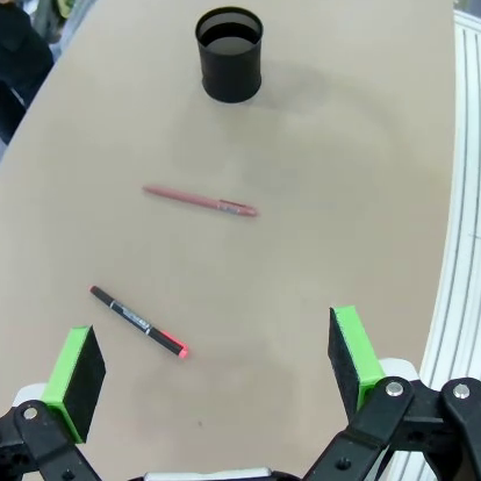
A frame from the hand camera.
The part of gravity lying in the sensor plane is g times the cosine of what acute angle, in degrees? around 74°
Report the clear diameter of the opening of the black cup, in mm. around 76 mm
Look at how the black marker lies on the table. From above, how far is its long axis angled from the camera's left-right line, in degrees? around 31°
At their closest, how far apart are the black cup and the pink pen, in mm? around 132 mm
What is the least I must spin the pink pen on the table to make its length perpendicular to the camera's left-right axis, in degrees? around 73°
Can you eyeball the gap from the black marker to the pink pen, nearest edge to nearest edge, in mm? around 131 mm
